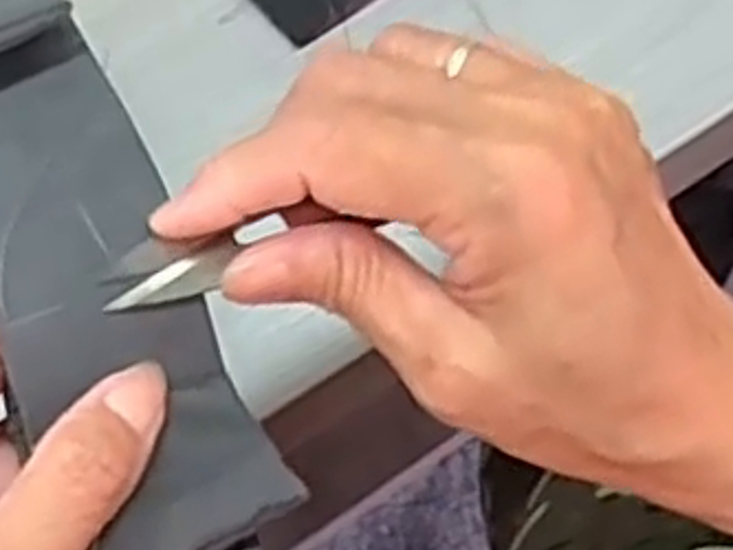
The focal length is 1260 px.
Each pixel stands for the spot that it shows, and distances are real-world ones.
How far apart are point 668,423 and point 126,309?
0.114 metres

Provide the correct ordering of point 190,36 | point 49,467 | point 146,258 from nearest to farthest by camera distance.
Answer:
point 49,467
point 146,258
point 190,36

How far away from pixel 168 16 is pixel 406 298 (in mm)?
193

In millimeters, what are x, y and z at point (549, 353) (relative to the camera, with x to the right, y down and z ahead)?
(36, 15, 253)

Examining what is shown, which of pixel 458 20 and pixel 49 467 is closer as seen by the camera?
pixel 49 467

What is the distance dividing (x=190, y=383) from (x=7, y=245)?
5.0 centimetres

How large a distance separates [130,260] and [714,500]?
5.27 inches

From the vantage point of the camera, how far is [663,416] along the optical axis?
0.261 meters

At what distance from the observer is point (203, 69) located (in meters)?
0.415

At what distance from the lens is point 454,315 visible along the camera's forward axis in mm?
263

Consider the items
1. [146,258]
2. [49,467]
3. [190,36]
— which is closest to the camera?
[49,467]

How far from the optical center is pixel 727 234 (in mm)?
954

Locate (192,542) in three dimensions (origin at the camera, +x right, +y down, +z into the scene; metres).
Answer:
(-0.034, 0.053, 0.248)

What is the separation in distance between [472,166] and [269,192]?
0.041 m

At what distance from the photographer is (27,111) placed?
29.5 centimetres

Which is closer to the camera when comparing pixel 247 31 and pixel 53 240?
pixel 53 240

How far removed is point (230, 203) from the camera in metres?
0.259

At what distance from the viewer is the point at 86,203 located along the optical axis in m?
0.270

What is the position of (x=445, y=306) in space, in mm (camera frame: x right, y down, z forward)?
(16, 7, 264)

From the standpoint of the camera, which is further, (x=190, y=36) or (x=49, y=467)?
(x=190, y=36)

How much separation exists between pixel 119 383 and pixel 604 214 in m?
0.105

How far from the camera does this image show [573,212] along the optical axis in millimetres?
250

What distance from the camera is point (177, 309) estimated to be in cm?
27.4
